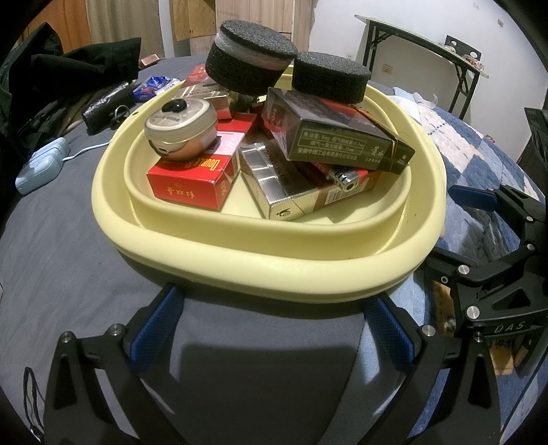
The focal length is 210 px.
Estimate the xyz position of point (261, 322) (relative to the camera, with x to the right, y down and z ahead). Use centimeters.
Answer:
(-0.5, 5.1, 10.2)

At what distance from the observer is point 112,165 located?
11.0 centimetres

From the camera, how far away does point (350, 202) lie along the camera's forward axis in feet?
0.440

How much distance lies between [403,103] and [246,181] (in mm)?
301

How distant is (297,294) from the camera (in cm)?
7.3

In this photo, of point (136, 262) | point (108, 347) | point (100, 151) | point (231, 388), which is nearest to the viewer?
point (108, 347)

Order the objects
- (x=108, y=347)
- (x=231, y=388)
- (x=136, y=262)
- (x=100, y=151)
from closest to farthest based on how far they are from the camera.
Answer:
(x=108, y=347) → (x=231, y=388) → (x=136, y=262) → (x=100, y=151)

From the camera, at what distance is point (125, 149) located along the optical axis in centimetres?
12.3

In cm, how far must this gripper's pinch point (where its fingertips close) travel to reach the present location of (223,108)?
12.5

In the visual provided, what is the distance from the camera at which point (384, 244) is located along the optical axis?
105mm

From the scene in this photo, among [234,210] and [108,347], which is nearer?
[108,347]

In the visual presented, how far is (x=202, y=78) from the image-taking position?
5.98 inches

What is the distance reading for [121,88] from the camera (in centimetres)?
19.0

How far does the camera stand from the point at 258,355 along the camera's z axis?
92 millimetres

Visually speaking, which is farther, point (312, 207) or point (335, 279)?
point (312, 207)

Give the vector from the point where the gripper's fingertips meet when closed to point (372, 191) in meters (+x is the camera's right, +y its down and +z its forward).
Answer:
(0.072, -0.058, 0.007)

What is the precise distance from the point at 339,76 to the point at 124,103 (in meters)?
0.263

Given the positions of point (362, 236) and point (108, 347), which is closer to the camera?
point (108, 347)

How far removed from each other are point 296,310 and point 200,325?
5.2 cm

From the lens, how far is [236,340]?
97 millimetres

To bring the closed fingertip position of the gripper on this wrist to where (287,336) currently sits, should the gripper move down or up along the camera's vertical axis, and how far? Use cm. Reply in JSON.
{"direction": "down", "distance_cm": 2.2}

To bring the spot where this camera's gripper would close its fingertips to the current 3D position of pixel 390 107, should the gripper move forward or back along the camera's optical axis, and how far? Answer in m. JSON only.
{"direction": "forward", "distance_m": 0.037}

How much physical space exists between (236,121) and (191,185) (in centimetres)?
6.7

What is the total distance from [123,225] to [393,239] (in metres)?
0.139

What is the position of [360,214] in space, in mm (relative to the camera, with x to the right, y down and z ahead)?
(58, -7, 128)

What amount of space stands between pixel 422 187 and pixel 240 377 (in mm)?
155

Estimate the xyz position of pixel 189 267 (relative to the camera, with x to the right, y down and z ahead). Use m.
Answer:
(-0.030, 0.016, 0.073)
